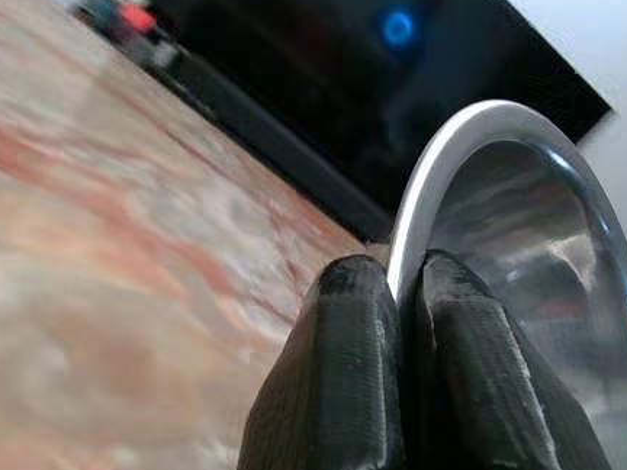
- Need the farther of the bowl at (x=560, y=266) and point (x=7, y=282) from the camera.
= point (x=7, y=282)
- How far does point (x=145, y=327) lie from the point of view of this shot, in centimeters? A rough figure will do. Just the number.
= 37
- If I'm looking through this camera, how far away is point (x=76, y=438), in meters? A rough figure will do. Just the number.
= 0.27
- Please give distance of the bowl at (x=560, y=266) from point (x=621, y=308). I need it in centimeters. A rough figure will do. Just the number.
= 2
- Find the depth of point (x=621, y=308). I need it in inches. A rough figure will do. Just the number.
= 7
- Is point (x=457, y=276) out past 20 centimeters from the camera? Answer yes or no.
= no
